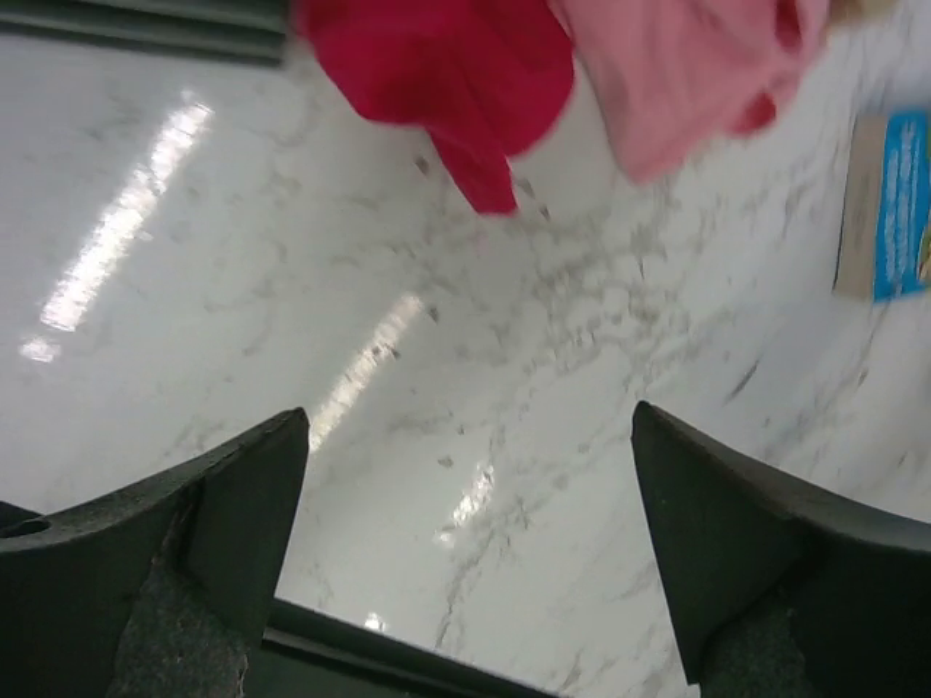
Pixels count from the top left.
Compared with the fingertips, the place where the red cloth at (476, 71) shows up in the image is higher.
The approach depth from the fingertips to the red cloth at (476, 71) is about 7.4 inches.
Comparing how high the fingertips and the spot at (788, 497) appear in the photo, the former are higher.
